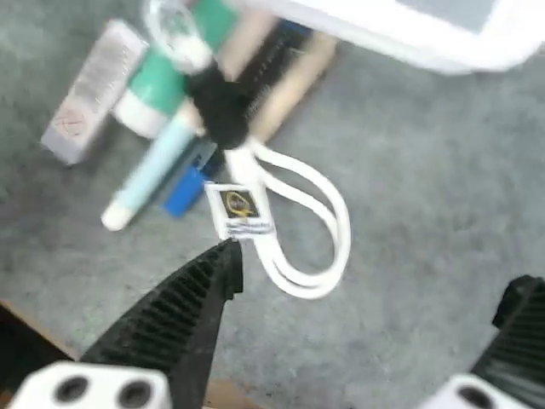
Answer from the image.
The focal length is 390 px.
Verify: the stationery at pixel (x=161, y=163) has smaller depth from the camera than the spot at (x=406, y=323). Yes or no? Yes.
Verify: the spot at (x=376, y=375) has smaller depth from the camera than the spot at (x=387, y=130). Yes or no? No.
Verify: the spot at (x=114, y=245) has smaller depth from the camera than the spot at (x=44, y=16). Yes or no? No.
